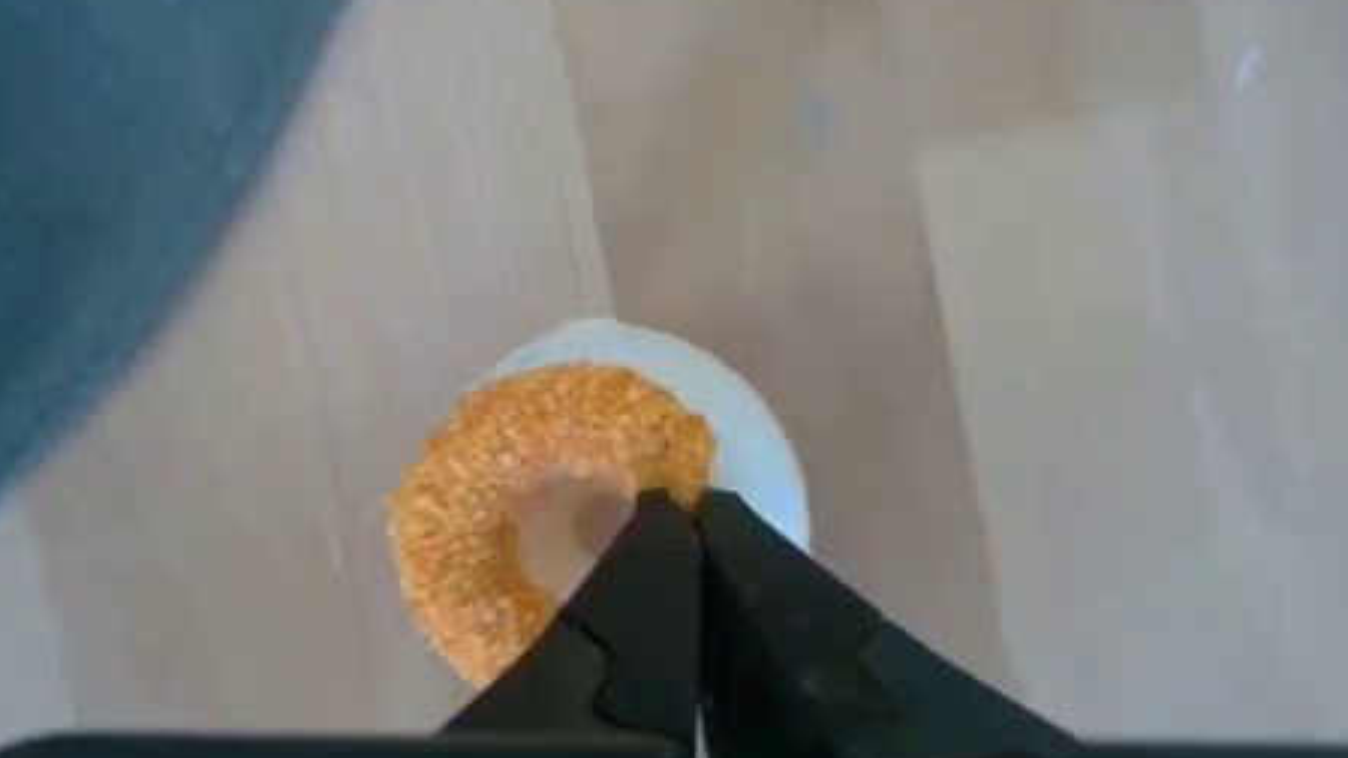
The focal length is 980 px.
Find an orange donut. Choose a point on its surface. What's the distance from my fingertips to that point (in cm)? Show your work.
Where the fingertips would meet: pixel (688, 566), depth ≈ 10.9 cm
Orange donut: pixel (576, 419), depth ≈ 12.1 cm
Ahead = object depth − fingertip depth = 12.1 − 10.9 = 1.2 cm
Right of the fingertips ≈ -1.3 cm
Down from the fingertips ≈ -1.6 cm
Distance = √(ahead² + right² + down²) = √(1.2² + (-1.3)² + (-1.6)²) = 2.4 cm
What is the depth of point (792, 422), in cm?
15.0
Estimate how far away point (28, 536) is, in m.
0.15
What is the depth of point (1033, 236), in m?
0.15
